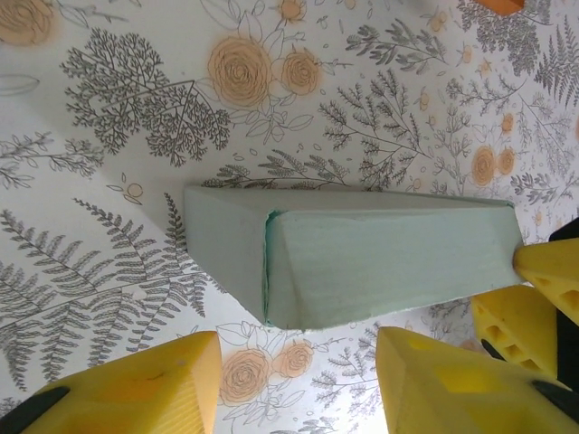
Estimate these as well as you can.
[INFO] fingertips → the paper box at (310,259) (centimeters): 2.9
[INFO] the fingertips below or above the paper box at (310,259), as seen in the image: below
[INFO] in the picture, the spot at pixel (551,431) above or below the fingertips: below
